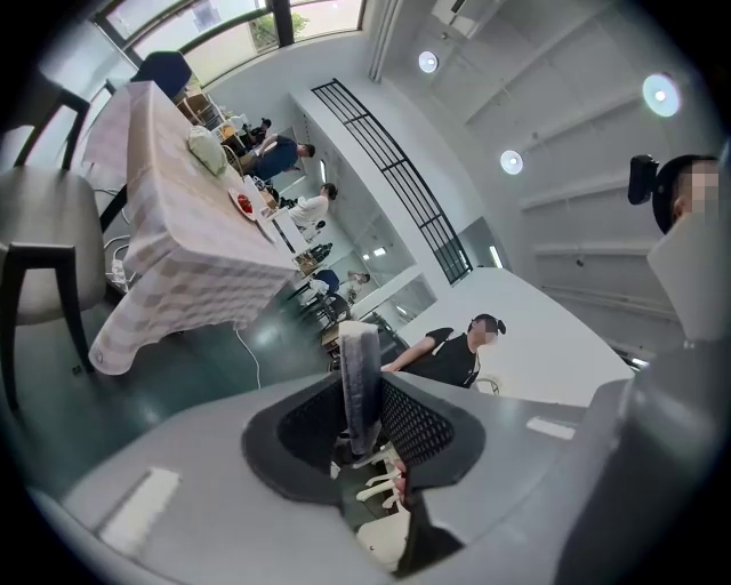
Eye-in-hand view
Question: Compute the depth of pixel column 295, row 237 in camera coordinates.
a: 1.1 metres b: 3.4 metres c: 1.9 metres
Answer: a

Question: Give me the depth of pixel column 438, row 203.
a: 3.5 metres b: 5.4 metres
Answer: a

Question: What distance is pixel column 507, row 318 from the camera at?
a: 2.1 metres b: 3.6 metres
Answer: a

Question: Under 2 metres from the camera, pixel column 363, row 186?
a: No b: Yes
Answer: a

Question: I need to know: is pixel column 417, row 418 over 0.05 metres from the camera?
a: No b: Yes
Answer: b

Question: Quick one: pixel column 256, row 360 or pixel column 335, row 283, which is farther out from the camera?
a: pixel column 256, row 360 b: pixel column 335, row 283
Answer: b

